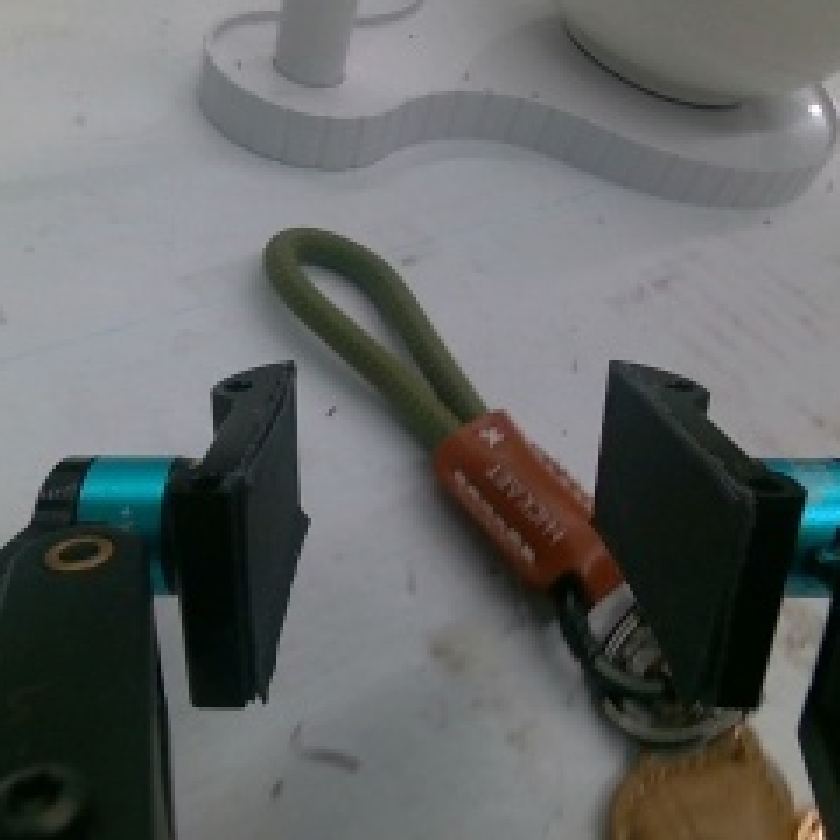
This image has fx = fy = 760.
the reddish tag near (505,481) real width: 0.8 in
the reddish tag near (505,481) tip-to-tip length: 1.6 in
